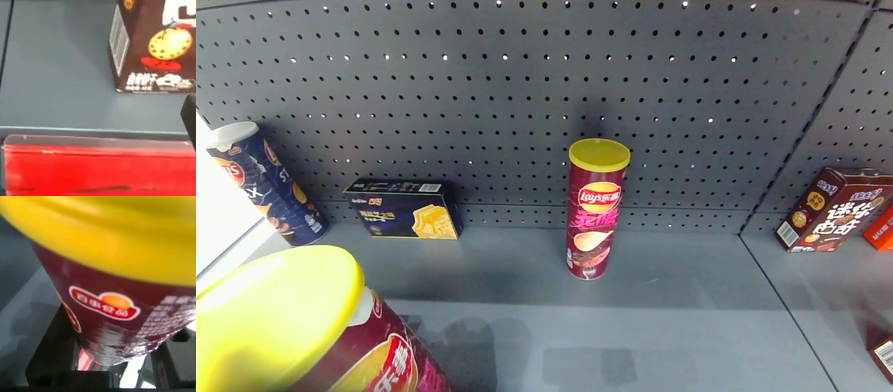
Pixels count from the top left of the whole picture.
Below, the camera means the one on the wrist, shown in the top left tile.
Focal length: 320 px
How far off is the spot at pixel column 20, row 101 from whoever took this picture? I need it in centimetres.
about 19.0 cm
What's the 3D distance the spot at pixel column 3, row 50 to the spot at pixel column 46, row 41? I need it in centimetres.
about 3.2 cm
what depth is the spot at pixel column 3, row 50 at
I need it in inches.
about 8.6 in
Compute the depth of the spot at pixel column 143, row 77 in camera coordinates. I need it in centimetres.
about 19.5 cm
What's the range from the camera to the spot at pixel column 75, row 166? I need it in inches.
about 6.8 in
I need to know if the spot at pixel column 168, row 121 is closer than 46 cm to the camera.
yep
